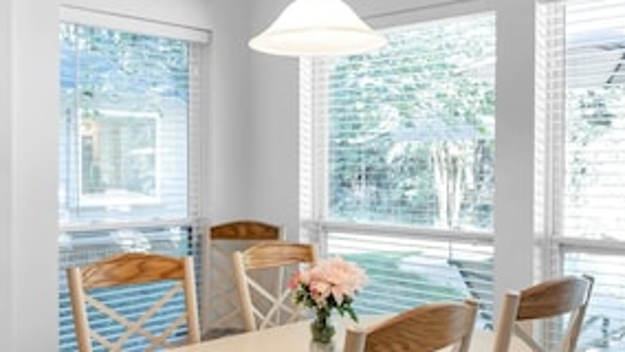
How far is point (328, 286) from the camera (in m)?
2.039
